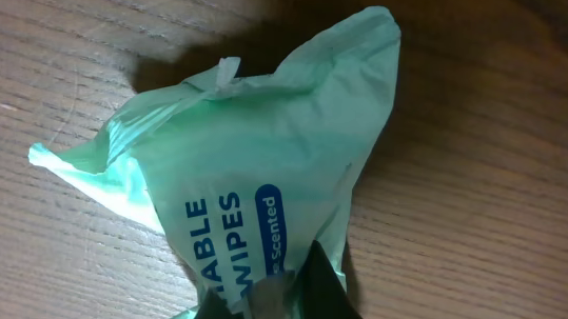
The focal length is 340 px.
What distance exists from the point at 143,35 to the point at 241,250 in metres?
0.058

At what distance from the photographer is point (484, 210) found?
0.107 metres

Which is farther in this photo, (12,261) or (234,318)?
(12,261)

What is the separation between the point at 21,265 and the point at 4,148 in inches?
1.86

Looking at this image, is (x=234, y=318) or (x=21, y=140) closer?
(x=234, y=318)

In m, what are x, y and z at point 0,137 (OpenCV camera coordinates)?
(-0.084, -0.006, 0.095)

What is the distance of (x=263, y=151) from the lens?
78mm

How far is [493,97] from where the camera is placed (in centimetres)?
9.2

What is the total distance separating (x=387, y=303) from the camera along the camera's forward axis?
12.4 cm

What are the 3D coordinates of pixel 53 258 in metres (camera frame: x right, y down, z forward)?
(-0.081, 0.035, 0.115)

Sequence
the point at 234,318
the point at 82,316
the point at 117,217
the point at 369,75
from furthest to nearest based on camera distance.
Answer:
the point at 82,316, the point at 117,217, the point at 369,75, the point at 234,318

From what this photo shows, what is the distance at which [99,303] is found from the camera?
0.125 meters

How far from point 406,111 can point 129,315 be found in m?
0.122

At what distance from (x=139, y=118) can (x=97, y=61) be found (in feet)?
0.083

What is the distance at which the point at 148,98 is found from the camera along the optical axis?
0.255 feet

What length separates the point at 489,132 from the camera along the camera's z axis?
0.096m

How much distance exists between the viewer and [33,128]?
0.093m

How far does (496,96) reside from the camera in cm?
9.2

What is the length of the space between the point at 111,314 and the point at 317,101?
0.113 m

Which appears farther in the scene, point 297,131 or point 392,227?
point 392,227

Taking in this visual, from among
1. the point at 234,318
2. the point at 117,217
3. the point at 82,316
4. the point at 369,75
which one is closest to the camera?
the point at 234,318

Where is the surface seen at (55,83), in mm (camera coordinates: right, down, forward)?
(-62, -21, 88)

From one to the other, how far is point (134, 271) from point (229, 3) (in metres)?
0.094
